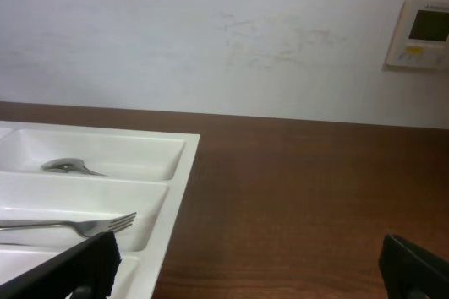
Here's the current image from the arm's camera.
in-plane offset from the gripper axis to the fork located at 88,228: 7.0 in left / 5.5 in down.
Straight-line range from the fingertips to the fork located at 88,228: 11.0 in.
